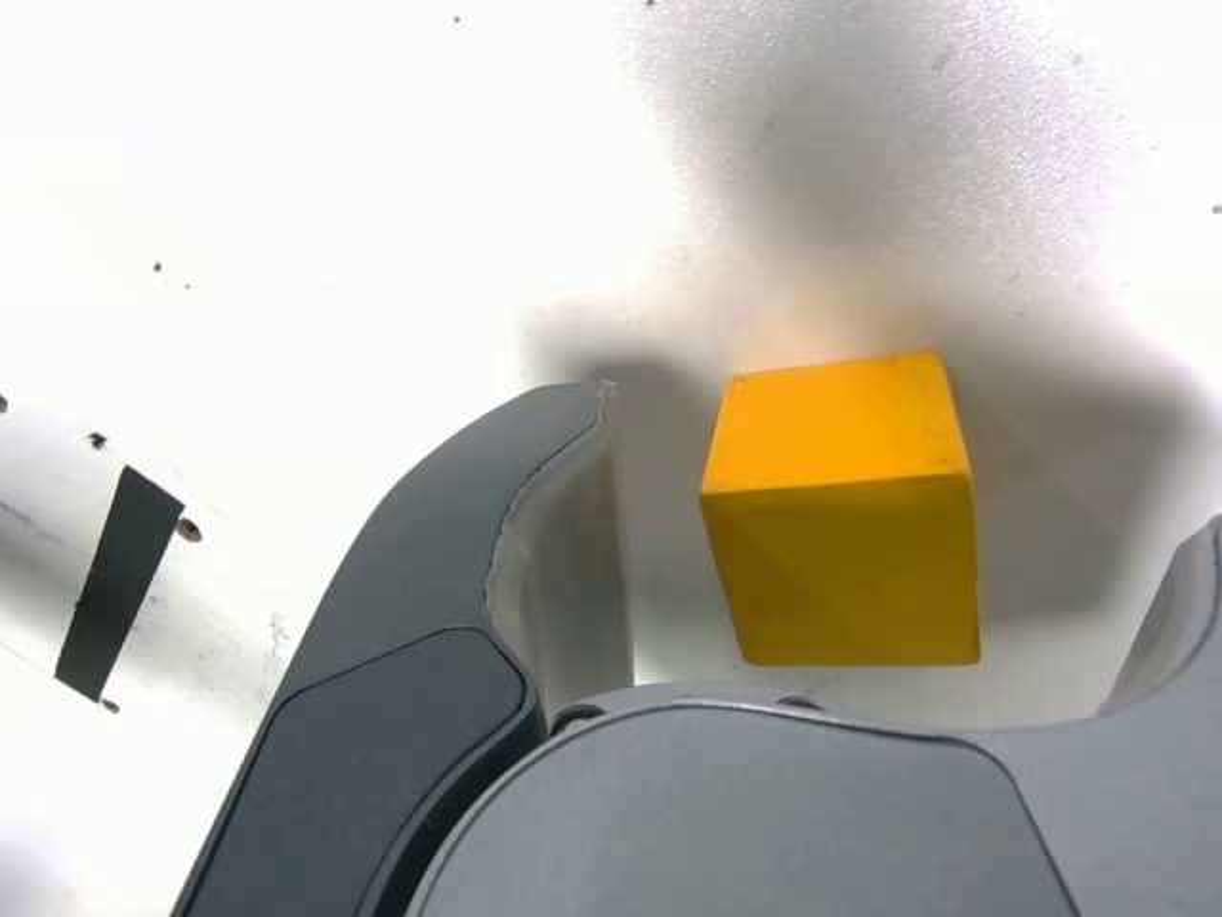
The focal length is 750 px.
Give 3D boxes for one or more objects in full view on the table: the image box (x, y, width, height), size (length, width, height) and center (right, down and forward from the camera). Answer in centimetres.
- yellow cube: [701, 353, 279, 312], [3.9, 3.9, 4.1], [4.2, 0.8, 13.6] cm

